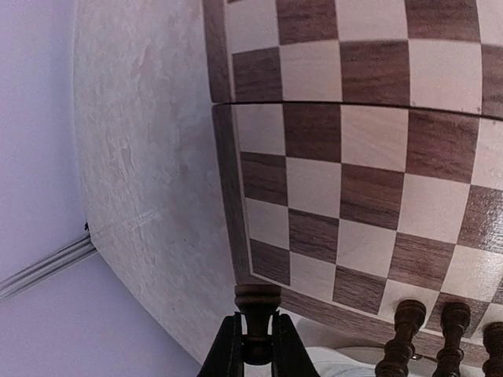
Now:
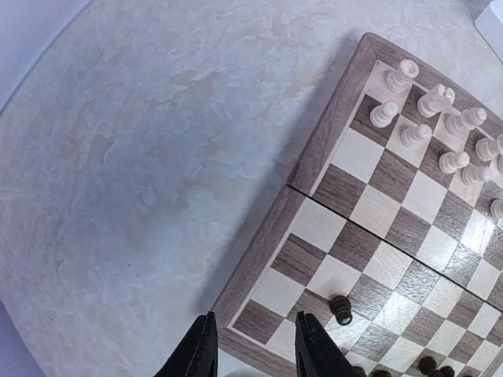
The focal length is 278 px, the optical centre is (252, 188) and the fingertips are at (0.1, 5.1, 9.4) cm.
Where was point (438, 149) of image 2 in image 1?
out of view
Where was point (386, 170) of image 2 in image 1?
[291, 14]
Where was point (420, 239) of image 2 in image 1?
[402, 72]
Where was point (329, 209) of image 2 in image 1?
[257, 103]
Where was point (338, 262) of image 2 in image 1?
[303, 162]
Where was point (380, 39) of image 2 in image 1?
out of view
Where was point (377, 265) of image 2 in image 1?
[355, 142]
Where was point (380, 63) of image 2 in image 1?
out of view
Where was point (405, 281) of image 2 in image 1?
[415, 151]
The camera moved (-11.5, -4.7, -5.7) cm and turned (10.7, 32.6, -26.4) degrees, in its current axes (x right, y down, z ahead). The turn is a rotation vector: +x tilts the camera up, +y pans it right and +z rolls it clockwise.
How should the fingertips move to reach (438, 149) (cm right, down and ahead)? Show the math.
Match in image 1: out of view, so can't triangulate
Depth by eye ≈ 17.7 cm
Right of the camera ≈ 14.1 cm
Down from the camera ≈ -3.0 cm
From the fingertips = (right, down, depth) - fingertips = (14.1, -3.0, 17.7) - (0.1, 5.1, 9.4) = (14.0, -8.1, 8.3) cm
Would closing now pinch that exact spot? no
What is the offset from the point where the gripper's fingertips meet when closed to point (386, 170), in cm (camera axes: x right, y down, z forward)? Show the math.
Match in image 1: (291, 14)
Lens distortion: large, but it has little effect on this depth
Without the rotation = (291, 14) rotated by (-10.7, -32.6, 26.4) degrees = (195, 74)
Parallax in x = 195 - 386 = -191 px
Pixels from centre = 195 - 252 = -57 px
Depth = (focal length × move right - pixels from centre × move ahead) / parallax = (278 × (-11.5) - (-57) × (-5.7)) / (-191) = (-3197 - 324.9) / (-191) = -3521.9 / (-191) = 18.4 cm
Right of the camera ≈ 9.6 cm
Down from the camera ≈ -1.3 cm
From the fingertips = (right, down, depth) - fingertips = (9.6, -1.3, 18.4) - (0.1, 5.1, 9.4) = (9.5, -6.4, 9.0) cm
Would closing now pinch that exact spot? no
